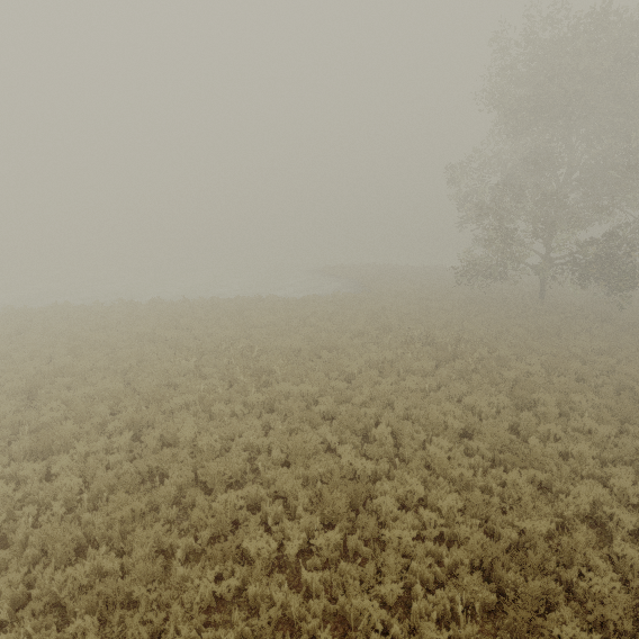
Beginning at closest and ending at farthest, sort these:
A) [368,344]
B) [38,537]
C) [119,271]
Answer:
[38,537] < [368,344] < [119,271]

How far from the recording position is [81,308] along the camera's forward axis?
21066mm

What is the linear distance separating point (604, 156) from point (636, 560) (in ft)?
77.3

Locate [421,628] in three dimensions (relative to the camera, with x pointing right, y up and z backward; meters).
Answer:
(1.44, -4.41, -5.28)

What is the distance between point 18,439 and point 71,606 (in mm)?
6270

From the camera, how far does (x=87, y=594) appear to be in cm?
532

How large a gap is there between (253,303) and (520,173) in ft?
66.7

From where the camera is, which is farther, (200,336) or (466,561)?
(200,336)

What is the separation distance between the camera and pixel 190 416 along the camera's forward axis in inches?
434

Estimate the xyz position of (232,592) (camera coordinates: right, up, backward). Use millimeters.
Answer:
(-1403, -4361, -5817)

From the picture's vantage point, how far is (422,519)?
742 cm

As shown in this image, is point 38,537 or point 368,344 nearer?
point 38,537

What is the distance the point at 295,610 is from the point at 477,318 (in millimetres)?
19120

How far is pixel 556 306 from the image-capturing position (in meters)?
24.5

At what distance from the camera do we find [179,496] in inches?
310

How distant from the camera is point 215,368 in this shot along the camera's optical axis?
43.7 feet

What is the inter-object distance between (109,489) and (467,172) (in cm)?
2932

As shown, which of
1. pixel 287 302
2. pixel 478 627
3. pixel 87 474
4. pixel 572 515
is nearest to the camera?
pixel 478 627

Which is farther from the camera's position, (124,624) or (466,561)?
(466,561)

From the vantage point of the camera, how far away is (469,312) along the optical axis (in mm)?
22939

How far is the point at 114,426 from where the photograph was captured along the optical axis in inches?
399

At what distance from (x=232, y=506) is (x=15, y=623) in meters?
3.40
